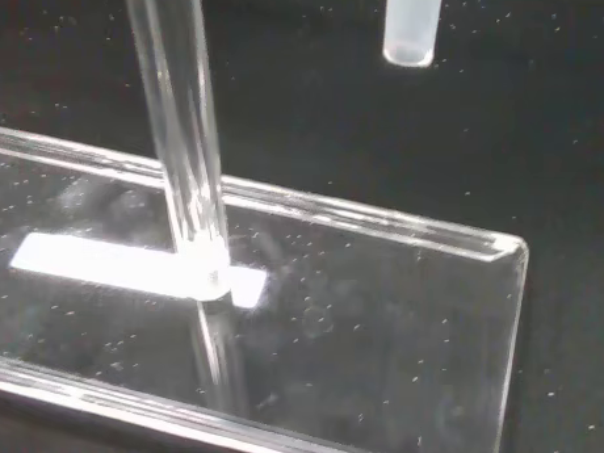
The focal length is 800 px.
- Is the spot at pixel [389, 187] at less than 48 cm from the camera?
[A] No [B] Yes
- [B] Yes
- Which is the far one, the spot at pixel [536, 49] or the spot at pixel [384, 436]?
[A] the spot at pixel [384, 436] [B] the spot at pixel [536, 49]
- [B] the spot at pixel [536, 49]
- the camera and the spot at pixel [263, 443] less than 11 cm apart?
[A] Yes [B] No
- [B] No
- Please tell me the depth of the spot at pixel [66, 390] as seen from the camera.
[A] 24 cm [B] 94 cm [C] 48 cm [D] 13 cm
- [A] 24 cm
